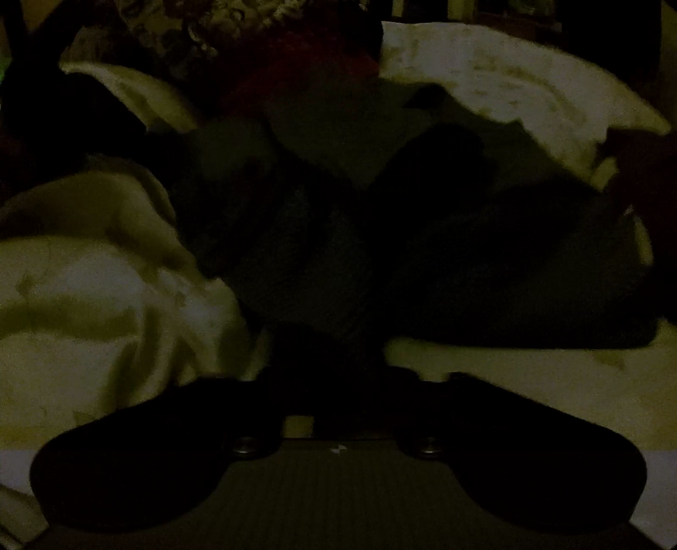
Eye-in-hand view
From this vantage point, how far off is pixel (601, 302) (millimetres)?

About 101 millimetres.

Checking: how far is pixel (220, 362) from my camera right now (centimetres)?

About 15.2 centimetres.

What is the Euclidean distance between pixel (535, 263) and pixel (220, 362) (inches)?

About 6.3 inches.

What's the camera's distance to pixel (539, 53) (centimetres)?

About 50.3 centimetres.

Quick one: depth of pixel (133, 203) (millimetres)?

About 169 millimetres.

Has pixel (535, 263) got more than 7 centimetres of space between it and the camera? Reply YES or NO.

YES.

